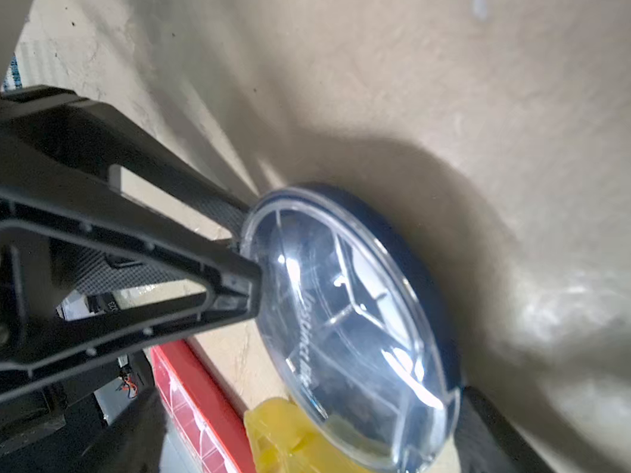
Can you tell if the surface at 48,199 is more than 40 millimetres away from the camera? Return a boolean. true
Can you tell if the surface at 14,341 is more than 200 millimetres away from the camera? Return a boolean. false
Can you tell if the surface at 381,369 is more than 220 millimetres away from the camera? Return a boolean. false
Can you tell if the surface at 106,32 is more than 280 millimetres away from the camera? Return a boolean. false
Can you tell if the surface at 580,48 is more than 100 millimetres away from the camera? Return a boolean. false
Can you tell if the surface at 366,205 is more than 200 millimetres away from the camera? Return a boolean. false
